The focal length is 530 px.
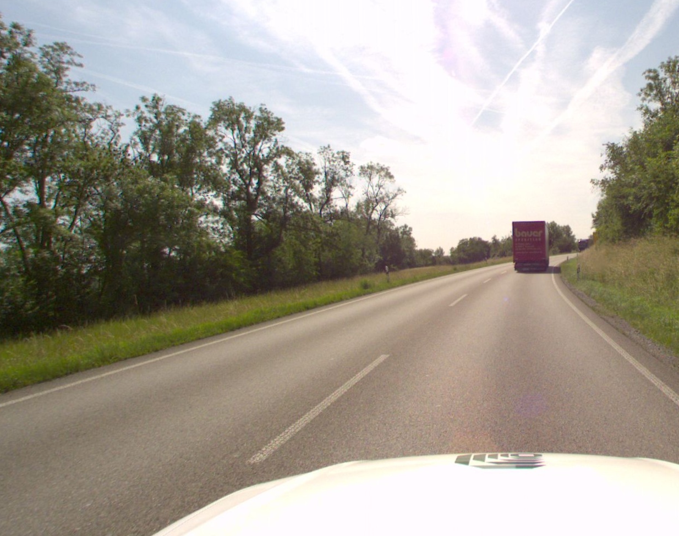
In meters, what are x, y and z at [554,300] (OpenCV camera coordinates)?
(6.73, 1.06, 15.77)

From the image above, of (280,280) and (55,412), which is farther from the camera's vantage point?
(280,280)

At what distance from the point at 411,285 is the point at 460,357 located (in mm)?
19481

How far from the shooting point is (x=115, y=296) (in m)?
40.1

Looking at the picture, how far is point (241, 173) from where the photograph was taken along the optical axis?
63.9 metres

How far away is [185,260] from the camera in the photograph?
4696 centimetres

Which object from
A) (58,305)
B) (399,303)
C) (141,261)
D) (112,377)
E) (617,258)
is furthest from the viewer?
(141,261)

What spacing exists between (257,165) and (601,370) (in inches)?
2419

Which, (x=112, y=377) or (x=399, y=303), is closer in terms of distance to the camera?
(x=112, y=377)

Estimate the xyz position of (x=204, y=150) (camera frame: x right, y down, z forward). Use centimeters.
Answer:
(-1075, -1007, 5076)

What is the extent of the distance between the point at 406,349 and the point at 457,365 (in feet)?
5.44

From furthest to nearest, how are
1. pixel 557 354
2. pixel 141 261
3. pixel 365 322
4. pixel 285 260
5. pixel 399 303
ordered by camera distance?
pixel 285 260 → pixel 141 261 → pixel 399 303 → pixel 365 322 → pixel 557 354

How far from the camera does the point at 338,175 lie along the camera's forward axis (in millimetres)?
81134

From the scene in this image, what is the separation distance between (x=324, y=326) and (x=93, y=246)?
29.2m

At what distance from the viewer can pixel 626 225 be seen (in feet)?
115

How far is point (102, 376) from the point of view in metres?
8.54

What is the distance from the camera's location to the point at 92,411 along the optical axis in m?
6.49

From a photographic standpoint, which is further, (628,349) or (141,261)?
(141,261)

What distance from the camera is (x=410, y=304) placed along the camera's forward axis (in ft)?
54.4

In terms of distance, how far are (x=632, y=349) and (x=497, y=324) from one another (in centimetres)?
368

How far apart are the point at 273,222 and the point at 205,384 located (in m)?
59.3

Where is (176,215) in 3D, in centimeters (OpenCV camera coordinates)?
(-961, -337, 3809)

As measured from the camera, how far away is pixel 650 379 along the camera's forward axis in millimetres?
5566
